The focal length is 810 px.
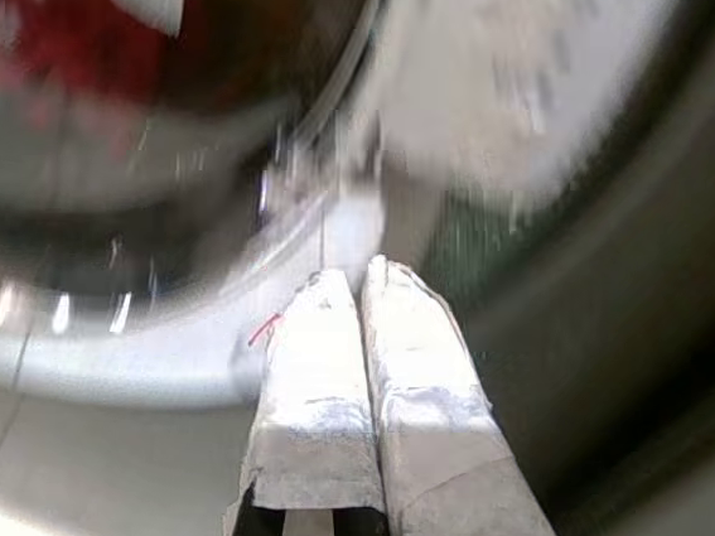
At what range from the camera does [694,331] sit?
0.292 m

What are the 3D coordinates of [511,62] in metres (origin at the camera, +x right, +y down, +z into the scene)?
(0.035, -0.046, 0.191)

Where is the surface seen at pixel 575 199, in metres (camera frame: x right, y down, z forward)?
(0.060, -0.018, 0.229)

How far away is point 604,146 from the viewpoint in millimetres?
212

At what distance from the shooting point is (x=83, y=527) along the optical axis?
1.886 feet

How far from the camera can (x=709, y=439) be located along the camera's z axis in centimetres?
31.0

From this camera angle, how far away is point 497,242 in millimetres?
244

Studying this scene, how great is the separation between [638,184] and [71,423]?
32.7 centimetres

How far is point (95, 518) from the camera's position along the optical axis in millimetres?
551

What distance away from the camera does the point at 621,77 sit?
0.635 feet

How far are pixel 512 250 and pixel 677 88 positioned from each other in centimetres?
6.7

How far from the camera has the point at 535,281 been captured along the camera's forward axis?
258mm

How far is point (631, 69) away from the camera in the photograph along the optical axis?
7.54 inches

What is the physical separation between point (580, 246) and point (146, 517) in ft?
1.277

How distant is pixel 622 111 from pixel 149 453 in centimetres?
32.5

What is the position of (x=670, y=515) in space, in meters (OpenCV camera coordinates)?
(0.130, 0.103, 0.340)
